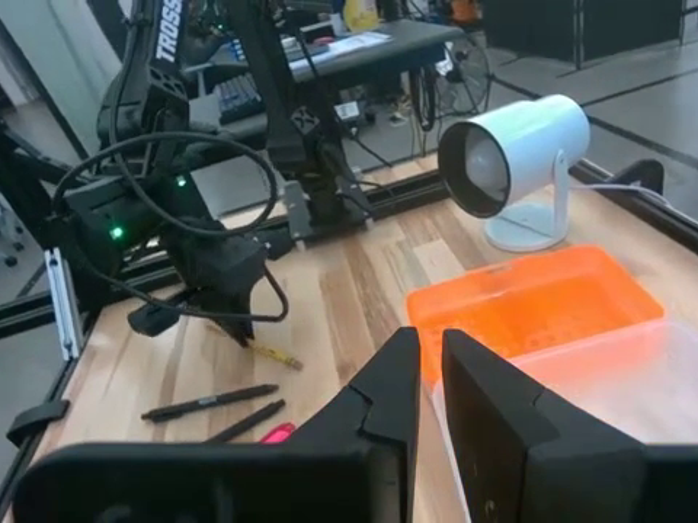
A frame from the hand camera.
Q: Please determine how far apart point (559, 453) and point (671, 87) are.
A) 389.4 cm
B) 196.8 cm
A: A
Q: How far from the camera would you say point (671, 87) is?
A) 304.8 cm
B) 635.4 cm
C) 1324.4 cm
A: A
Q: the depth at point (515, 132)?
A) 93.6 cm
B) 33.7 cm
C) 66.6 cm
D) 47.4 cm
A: D
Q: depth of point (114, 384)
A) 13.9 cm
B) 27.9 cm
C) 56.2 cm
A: C
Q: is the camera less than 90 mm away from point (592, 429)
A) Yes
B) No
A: A
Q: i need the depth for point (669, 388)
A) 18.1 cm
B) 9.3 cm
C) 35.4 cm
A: C
